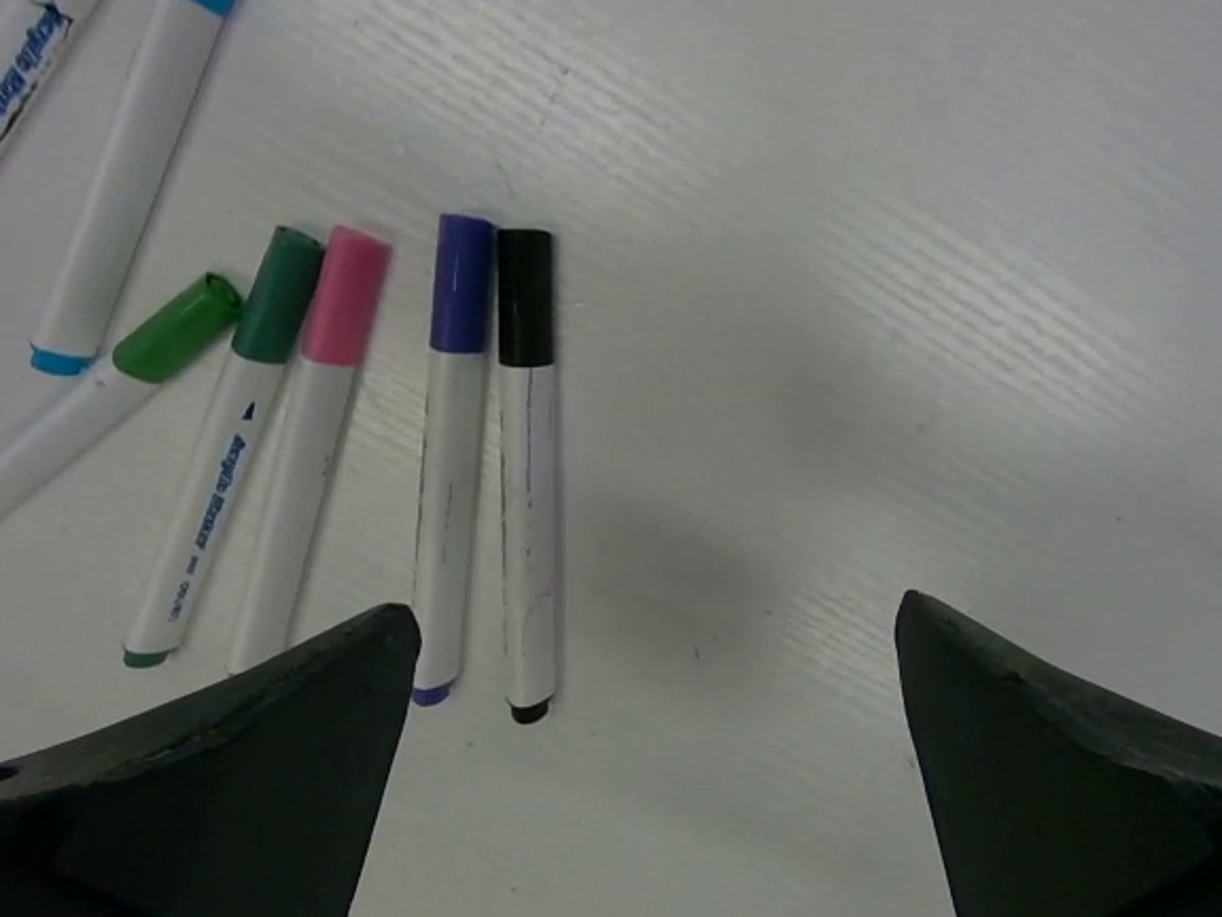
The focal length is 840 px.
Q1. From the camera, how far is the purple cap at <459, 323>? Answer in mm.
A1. ~190mm

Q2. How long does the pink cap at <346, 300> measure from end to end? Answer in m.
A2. ~0.031m

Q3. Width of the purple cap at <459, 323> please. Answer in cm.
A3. ~1.2cm

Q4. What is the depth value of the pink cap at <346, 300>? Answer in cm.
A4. ~19.2cm

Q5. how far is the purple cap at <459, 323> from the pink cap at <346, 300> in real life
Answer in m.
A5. ~0.027m

